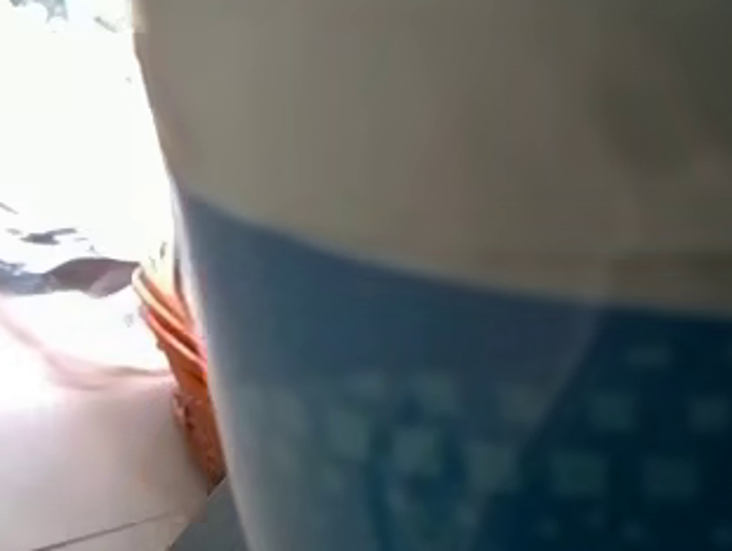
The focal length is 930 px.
Query: please estimate depth for the can @ (697,441)
Use cm. Use a full sentence.
Result: In camera coordinates, the can @ (697,441) has a depth of 5.0 cm.
Query: I want to know how far the spot at pixel (175,330) is from the camera. Use cm. Use a full sentence.
Result: Along the camera's viewing axis, the spot at pixel (175,330) is 35.2 cm out.
Query: Quick one: depth of the spot at pixel (48,392)? Use cm. Use a full sentence.
Result: Judging by eye, the spot at pixel (48,392) is 40.4 cm from the camera.
Query: In three-dimensional space, how far apart are the spot at pixel (175,330) and the can @ (697,441)? Use cm. Use a full sentence.
Result: Going straight from the spot at pixel (175,330) to the can @ (697,441) covers 31.4 cm.
Query: From where the camera is, is the spot at pixel (12,208) the more distant one compared to the spot at pixel (170,302)? (Y/N)
Result: Y
